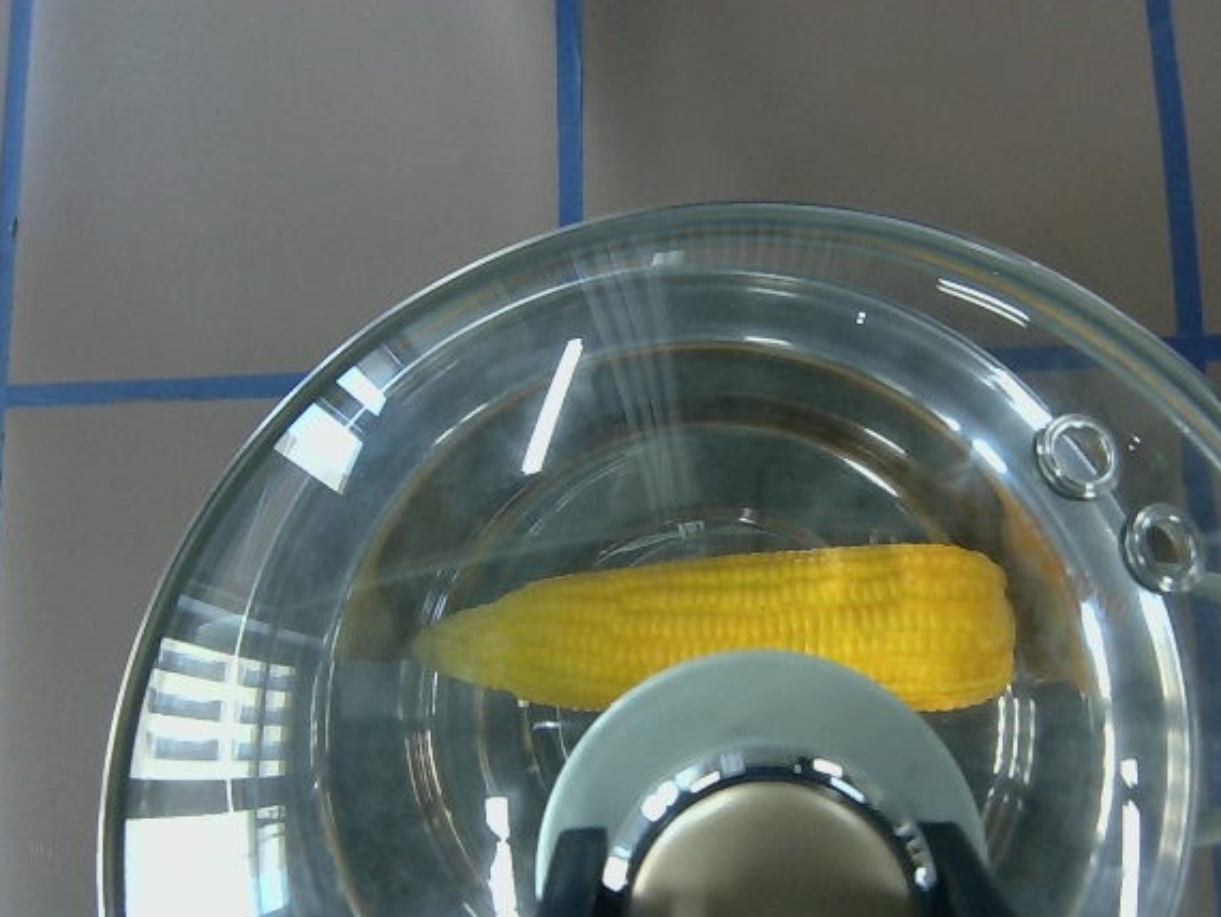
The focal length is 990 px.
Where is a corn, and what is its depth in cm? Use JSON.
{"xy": [915, 615], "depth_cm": 27.0}
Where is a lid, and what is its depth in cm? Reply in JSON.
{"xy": [647, 386], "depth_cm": 23.8}
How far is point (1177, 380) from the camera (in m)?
0.202
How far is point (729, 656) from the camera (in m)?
0.164
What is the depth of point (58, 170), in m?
0.419
